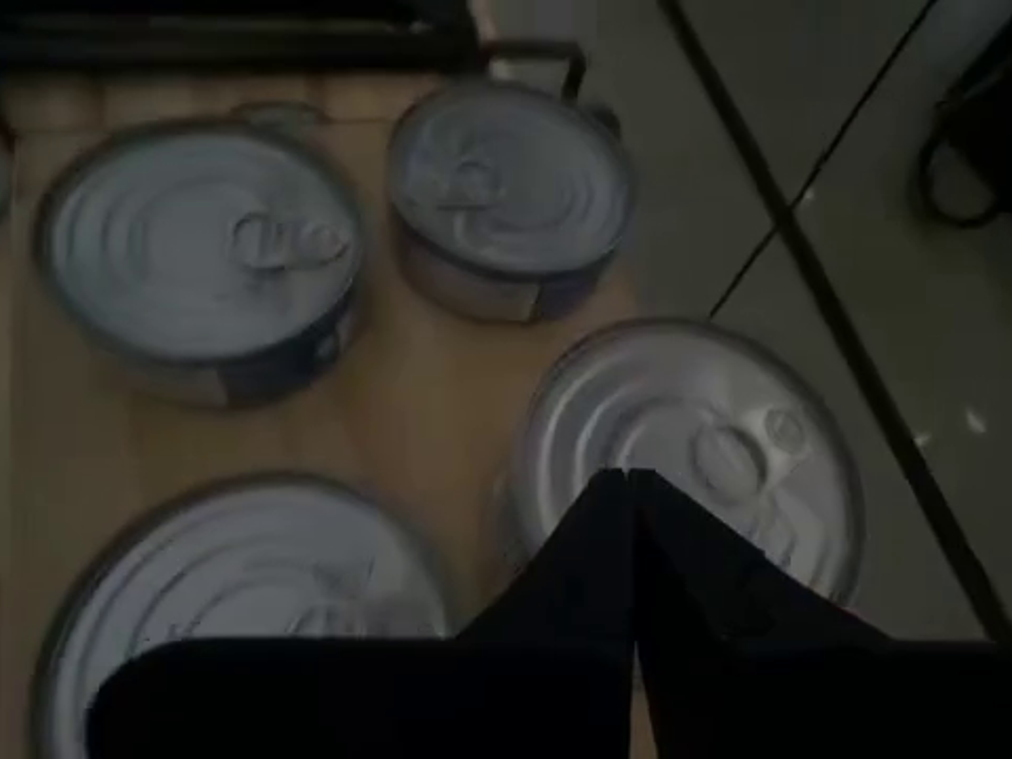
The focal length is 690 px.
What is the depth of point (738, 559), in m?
0.074
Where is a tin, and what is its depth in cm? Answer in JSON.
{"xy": [201, 245], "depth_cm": 18.8}
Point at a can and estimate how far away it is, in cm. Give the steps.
Pixel: (509, 182)
Edges: (393, 201), (633, 201)
Apparent span = 633 - 393 = 240 px
True span ≈ 7.9 cm
Depth = focal length · true span / apparent span = 690 · 7.9 / 240 = 22.7 cm
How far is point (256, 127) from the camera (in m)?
0.211
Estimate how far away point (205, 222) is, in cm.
19.2
